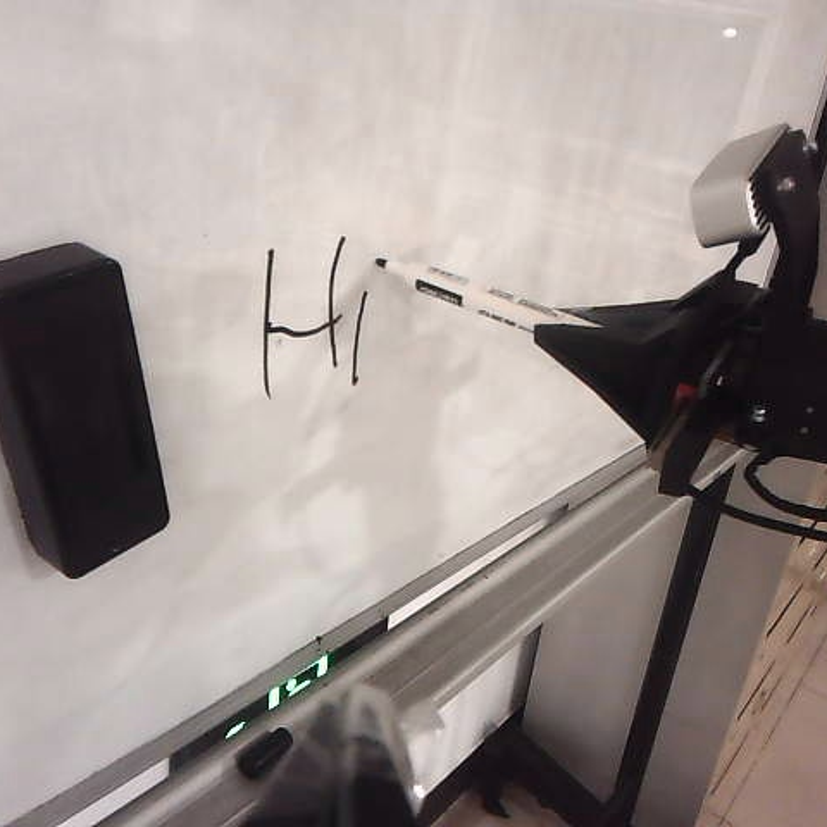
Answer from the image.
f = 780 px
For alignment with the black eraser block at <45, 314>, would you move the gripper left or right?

left

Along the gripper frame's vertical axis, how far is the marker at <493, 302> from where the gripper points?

6.2 cm down

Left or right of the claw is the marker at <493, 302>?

right

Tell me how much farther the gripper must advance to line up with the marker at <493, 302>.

~30.9 cm

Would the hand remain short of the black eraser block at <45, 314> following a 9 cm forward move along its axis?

yes

